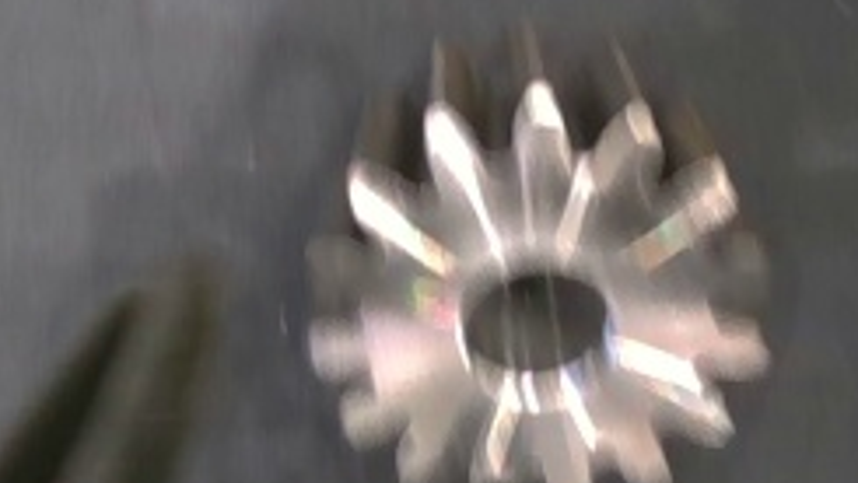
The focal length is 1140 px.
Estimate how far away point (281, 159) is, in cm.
14.3
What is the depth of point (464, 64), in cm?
13.6
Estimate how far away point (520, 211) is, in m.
0.113
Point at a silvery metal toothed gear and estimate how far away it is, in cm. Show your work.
Position in the image: (541, 285)
Opposite edges: (312, 268), (757, 283)
Apparent span = √((757 - 312)² + (283 - 268)²) = 445 px
True span ≈ 4.5 cm
Distance = focal length × true span / apparent span = 1140 × 4.5 / 445 = 11.5 cm
